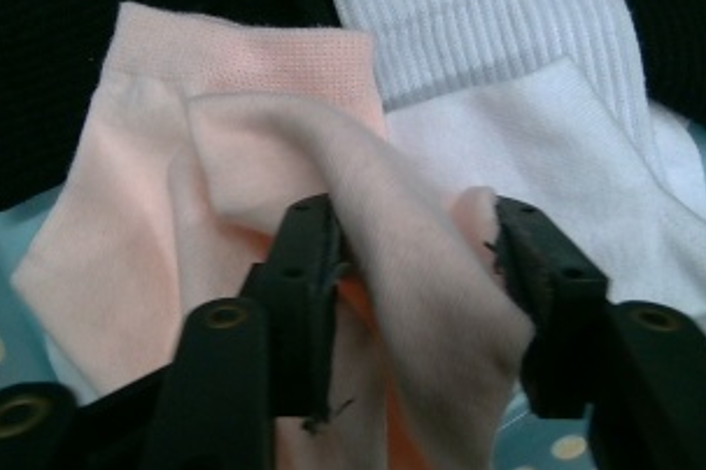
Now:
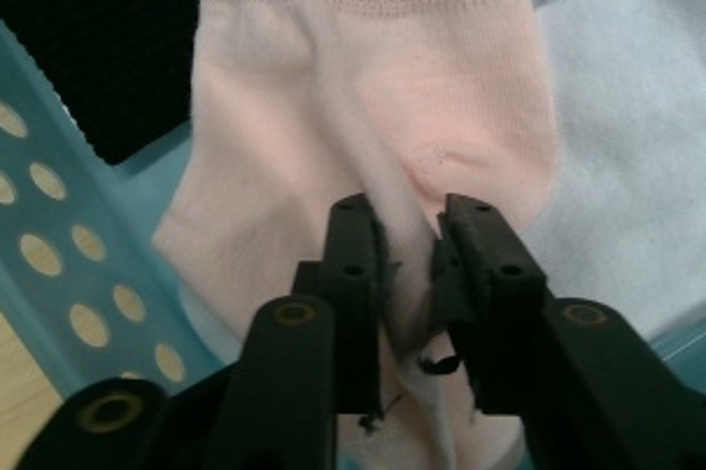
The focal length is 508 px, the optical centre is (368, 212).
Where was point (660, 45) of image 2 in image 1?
[484, 152]
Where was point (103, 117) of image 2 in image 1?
out of view
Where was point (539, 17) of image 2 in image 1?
[388, 121]
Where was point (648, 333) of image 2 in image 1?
hidden
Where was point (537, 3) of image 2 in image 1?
[386, 109]
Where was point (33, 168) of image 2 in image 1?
out of view
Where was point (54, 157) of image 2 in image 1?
out of view
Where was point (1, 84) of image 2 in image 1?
out of view
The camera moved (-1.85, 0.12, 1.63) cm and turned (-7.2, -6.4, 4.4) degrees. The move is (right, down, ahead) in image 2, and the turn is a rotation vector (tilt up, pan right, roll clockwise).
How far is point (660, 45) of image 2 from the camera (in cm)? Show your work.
Match in image 1: (484, 152)
Lens distortion: small
Without the rotation = (484, 152) rotated by (7.2, 6.4, -4.4) degrees = (541, 71)
Shift in x = 541 - 660 = -119 px
Pixels from centre = 541 - 368 = 173 px
Depth = (focal length × move right - pixels from centre × move ahead) / shift = (508 × (-1.85) - 173 × 1.63) / (-119) = (-939.8 - 281.99) / (-119) = -1221.79 / (-119) = 10.3 cm
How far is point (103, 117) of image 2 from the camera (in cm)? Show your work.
Match in image 1: out of view, so can't triangulate
Depth by eye ≈ 11.5 cm
